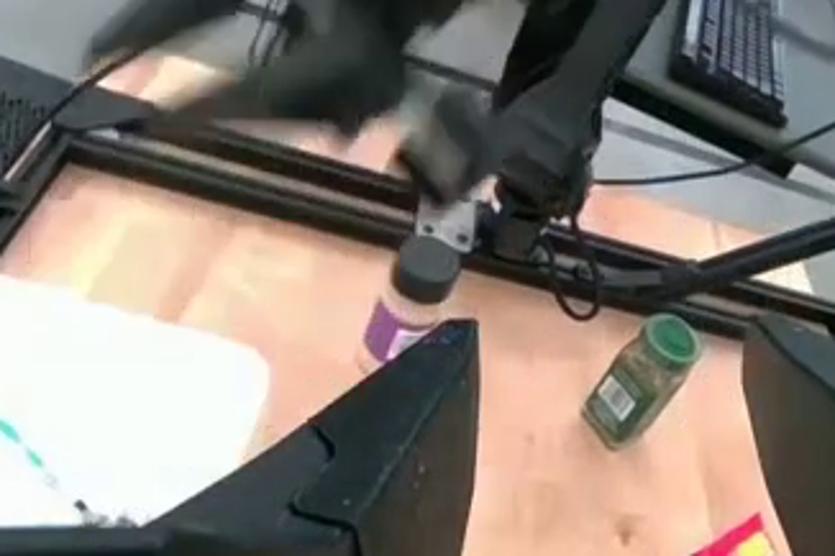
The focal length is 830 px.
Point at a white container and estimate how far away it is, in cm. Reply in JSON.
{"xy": [39, 406], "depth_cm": 46.0}
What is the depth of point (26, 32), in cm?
200.9
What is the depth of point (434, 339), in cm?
9.8
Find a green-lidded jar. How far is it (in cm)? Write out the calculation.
Location: (644, 377)
Endpoints: (614, 358), (669, 400)
Size in the image = √((669 - 614)² + (400 - 358)²) = 69 px
True size ≈ 4.9 cm
Depth = focal length × true size / size in the image = 830 × 4.9 / 69 = 58.9 cm
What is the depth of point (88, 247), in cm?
59.5
